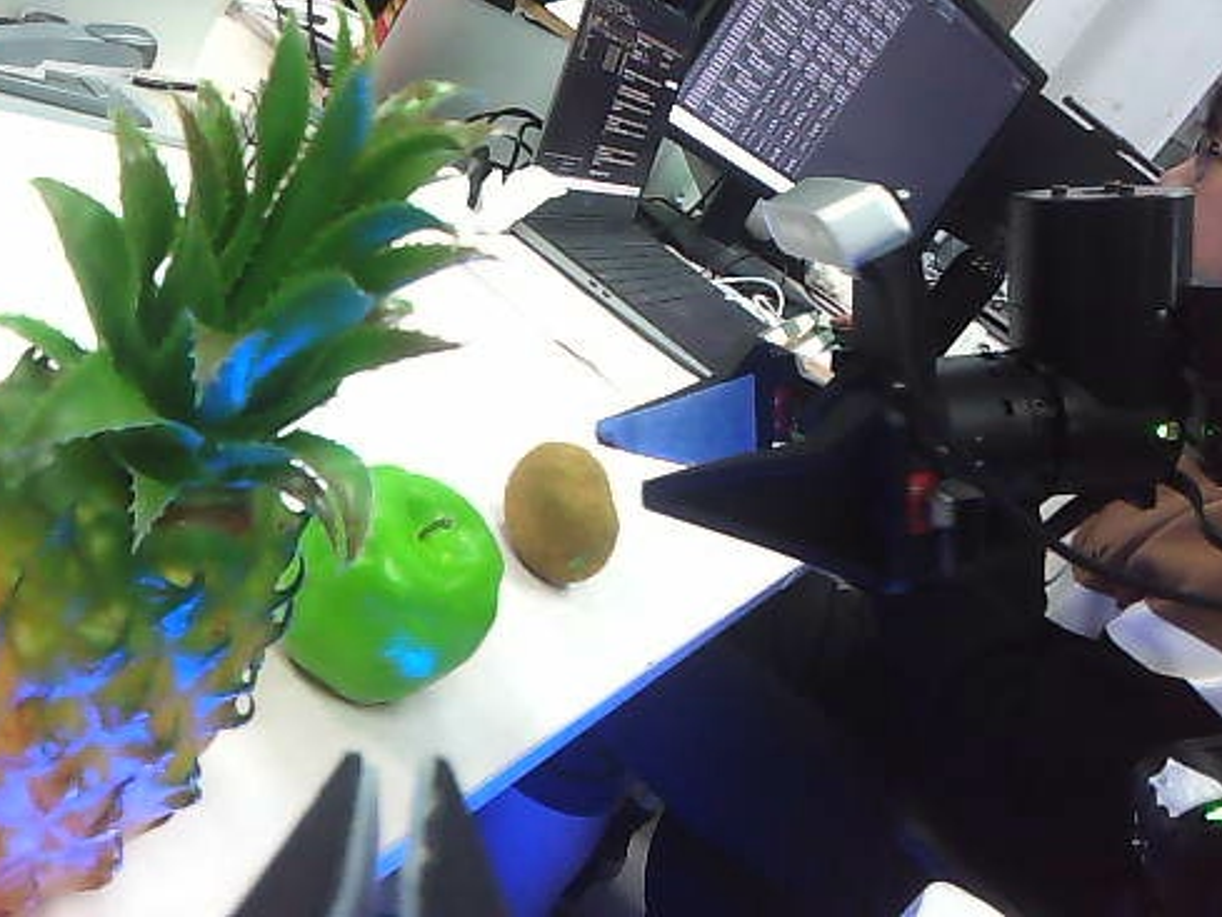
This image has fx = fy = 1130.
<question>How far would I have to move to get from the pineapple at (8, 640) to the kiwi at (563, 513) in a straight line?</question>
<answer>347 mm</answer>
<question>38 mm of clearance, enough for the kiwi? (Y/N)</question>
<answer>N</answer>
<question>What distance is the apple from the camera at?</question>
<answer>381 mm</answer>
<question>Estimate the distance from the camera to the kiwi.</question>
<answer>537 mm</answer>
